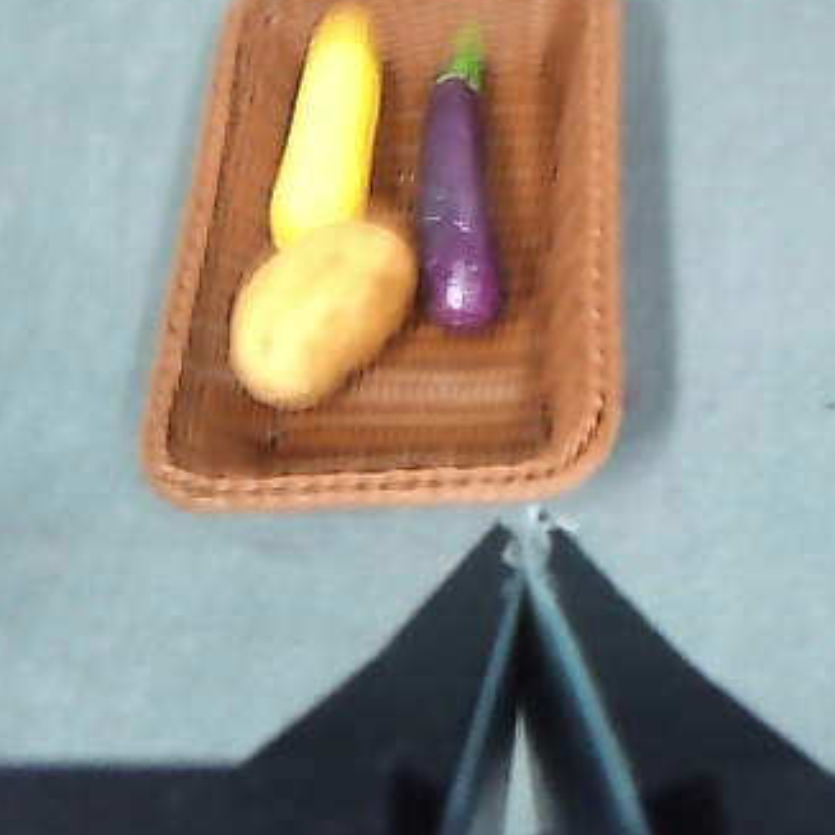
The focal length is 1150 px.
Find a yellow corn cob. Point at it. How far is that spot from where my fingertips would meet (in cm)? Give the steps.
Where the fingertips would meet: at (537, 548), depth ≈ 13.4 cm
Yellow corn cob: at (325, 123), depth ≈ 53.8 cm
Forward = object depth − fingertip depth = 53.8 − 13.4 = 40.4 cm
Right of the fingertips ≈ -9.9 cm
Down from the fingertips ≈ -12.0 cm
Straight-line distance = √(forward² + right² + down²) = √(40.4² + (-9.9)² + (-12.0)²) = 43.3 cm
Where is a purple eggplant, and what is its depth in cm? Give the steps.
Location: (455, 203)
Edge pixels: (419, 185), (485, 180)
Apparent size = √((485 − 419)² + (185 − 180)²) = 66 px
Real size ≈ 3.0 cm
Depth = focal length × real size ÷ apparent size = 1150 × 3.0 ÷ 66 = 52.3 cm
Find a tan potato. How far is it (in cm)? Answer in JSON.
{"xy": [320, 310], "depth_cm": 47.1}
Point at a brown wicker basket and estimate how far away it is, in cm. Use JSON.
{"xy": [570, 228], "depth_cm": 50.4}
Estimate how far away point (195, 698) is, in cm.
47.2
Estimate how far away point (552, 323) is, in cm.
50.6
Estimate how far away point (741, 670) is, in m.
0.449
